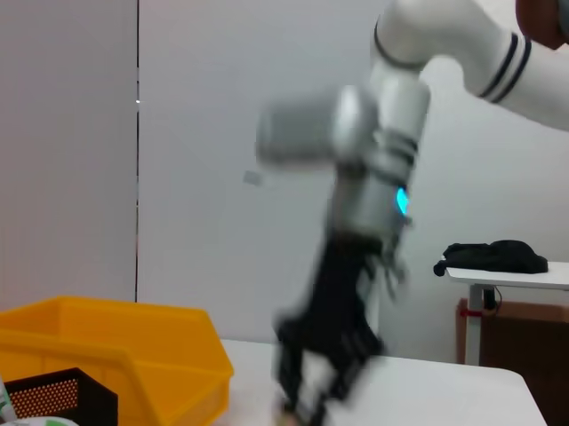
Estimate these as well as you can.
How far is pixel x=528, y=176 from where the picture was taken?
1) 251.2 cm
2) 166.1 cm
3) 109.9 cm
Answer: 1
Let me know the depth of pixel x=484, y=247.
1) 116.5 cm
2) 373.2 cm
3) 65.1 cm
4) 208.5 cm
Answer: 4
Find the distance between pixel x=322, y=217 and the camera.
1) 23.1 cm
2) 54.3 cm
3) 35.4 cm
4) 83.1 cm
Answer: 4
